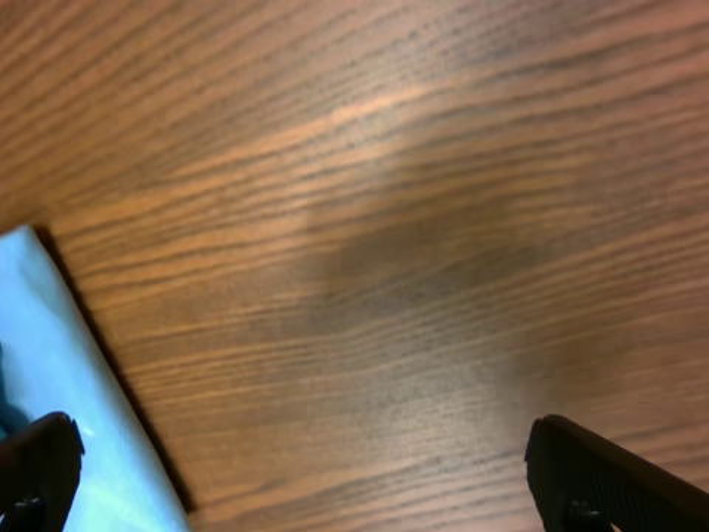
The camera sees pixel (489, 328) at a depth of twenty-one centimetres.
Seen from the camera, pixel (392, 124) lies at a depth of nineteen centimetres.
Of pixel (393, 506) and pixel (427, 114), the one in front from the camera's view is pixel (427, 114).
Looking at pixel (621, 130) and pixel (83, 411), the one further back is pixel (83, 411).
The distance from the camera to pixel (73, 130) is twenty-one centimetres.
The distance separating pixel (83, 411) and pixel (621, 130) is roughly twenty-six centimetres.
